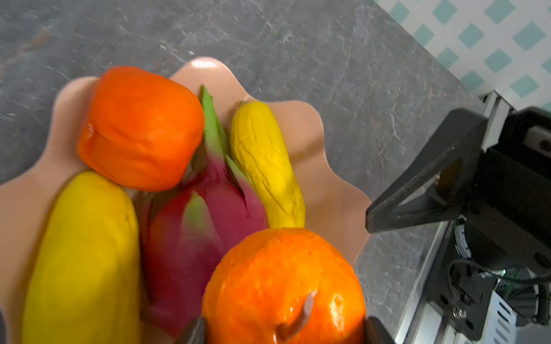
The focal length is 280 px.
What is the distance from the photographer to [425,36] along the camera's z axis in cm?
52.6

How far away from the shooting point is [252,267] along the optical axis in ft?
0.30

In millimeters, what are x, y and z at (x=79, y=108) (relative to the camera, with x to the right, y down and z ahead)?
(-133, -40, 195)

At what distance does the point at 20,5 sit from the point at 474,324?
545 mm

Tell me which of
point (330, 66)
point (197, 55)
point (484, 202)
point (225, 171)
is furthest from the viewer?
point (330, 66)

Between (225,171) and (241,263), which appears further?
(225,171)

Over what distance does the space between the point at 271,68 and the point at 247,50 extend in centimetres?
3.7

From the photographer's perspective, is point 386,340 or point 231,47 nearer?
point 386,340

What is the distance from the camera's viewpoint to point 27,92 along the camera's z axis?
24.8 centimetres

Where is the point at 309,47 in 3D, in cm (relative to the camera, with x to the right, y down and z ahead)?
(4.8, -16.1, 39.1)

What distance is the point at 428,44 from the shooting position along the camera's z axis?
53.1 centimetres

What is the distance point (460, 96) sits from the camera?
1.539 feet

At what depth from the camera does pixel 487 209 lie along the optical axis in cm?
16.8

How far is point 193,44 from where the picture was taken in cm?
32.9

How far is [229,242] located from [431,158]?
119 mm

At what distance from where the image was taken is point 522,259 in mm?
154

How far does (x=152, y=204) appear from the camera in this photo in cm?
19.7

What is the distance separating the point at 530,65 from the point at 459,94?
0.400 ft

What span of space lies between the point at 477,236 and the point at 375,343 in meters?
0.30

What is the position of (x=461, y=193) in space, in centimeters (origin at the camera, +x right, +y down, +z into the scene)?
(11.4, 1.2, 17.1)

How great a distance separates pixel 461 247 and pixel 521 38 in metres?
0.36

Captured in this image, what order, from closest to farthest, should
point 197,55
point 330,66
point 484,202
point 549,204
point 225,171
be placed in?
point 549,204, point 484,202, point 225,171, point 197,55, point 330,66

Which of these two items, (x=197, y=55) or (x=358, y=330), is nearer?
(x=358, y=330)
